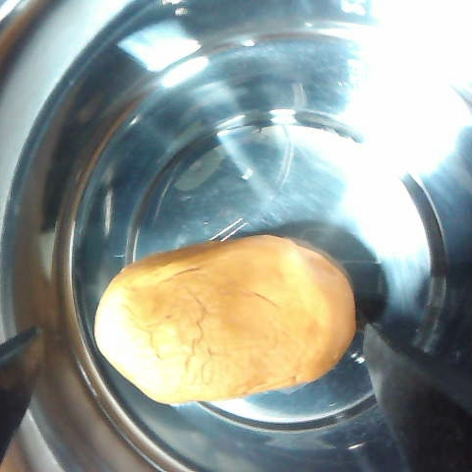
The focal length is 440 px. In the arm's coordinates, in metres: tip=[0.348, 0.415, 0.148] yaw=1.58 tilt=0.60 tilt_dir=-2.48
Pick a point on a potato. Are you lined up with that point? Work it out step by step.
Potato: at (225, 315)
Going straight down, the gripper lands at: (216, 337)
Gap right in the image: about 0.003 m
Gap up in the image: about 0.006 m
Image right, in the arm's axes = (cos(yaw), sin(yaw)) = (cos(1.58), sin(1.58)) = (-0.009, 1.000)
Image up, in the arm's axes = (-sin(yaw), cos(yaw)) = (-1.000, -0.009)
Move = gap right * image right + gap up * image up = 0.003 * (-0.009, 1.000) + 0.006 * (-1.000, -0.009) = (-0.006, 0.003) m
Target = tip + move = (0.348, 0.415) + (-0.006, 0.003) = (0.342, 0.418) m
Distance to move = sqrt((-0.006)^2 + 0.003^2) = 0.007 m
Lined up (within 0.02 m)? 0.007 < 0.02, so yes
